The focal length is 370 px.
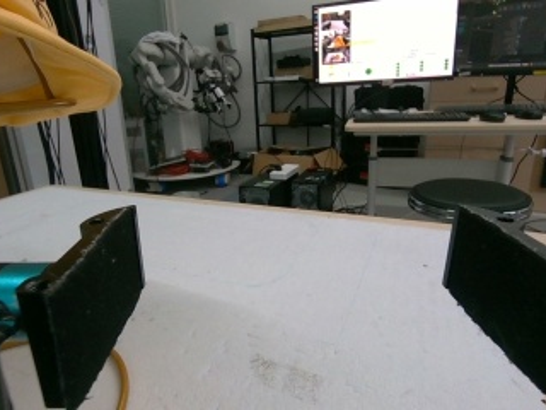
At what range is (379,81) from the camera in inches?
67.20

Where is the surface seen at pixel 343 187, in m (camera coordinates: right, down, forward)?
(0.545, -0.139, 2.914)

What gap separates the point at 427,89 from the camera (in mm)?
2344

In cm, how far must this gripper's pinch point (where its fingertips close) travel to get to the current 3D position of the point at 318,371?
16.8

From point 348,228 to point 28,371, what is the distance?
0.36 meters

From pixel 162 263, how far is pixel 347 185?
2654 millimetres

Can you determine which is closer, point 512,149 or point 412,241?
point 412,241

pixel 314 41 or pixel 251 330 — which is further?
pixel 314 41

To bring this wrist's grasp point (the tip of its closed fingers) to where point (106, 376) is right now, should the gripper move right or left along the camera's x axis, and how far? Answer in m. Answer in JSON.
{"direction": "left", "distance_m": 0.113}

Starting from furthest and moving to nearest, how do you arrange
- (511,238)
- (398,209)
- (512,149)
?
(398,209)
(512,149)
(511,238)

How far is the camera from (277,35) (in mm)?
3119

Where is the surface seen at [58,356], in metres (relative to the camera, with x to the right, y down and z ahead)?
(-0.035, 0.025, 0.058)

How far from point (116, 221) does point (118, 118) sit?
2.65m

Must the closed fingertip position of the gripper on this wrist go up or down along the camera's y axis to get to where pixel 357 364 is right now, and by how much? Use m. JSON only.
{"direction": "down", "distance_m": 0.100}

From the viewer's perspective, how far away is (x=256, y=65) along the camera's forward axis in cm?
343.2

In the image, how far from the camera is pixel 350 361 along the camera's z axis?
0.827ft

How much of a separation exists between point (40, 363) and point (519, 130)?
154.9 centimetres

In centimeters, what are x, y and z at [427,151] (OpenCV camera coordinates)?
(100.8, -35.3, 247.9)

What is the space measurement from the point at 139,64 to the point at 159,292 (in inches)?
113.12

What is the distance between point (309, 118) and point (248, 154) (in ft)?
2.24

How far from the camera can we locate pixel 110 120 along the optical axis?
239.1cm

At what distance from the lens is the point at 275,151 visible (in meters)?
3.10

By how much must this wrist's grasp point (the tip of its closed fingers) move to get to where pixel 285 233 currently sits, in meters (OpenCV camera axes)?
(0.012, 0.029, 0.351)

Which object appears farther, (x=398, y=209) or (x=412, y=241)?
(x=398, y=209)

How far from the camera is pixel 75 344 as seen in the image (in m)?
0.06

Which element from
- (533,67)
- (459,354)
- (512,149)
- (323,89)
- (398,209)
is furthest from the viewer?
(323,89)

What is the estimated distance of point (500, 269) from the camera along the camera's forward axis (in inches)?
3.33
